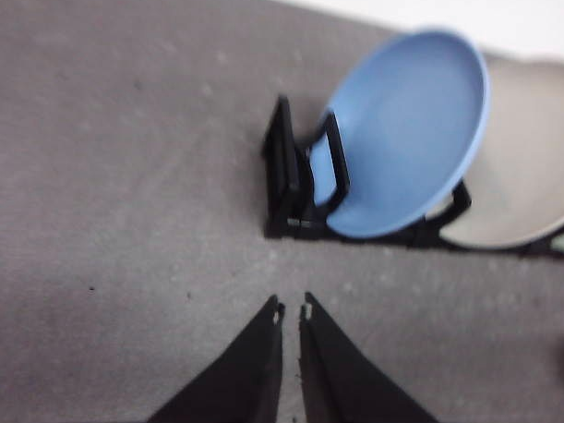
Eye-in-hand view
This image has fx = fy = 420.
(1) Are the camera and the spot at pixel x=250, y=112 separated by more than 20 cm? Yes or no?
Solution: Yes
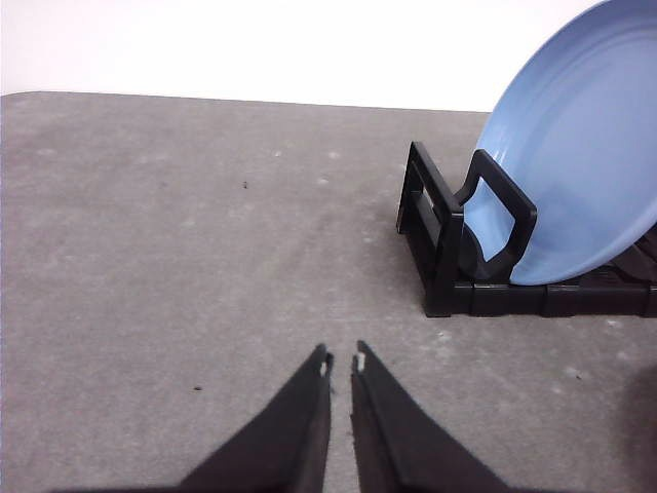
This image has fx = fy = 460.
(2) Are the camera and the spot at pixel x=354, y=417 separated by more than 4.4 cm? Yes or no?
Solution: Yes
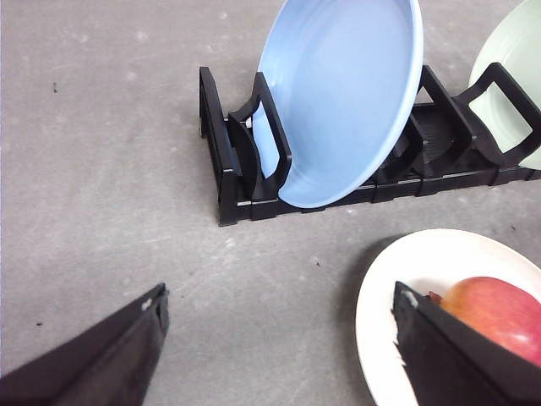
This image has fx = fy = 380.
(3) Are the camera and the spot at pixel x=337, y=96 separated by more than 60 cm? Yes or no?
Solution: No
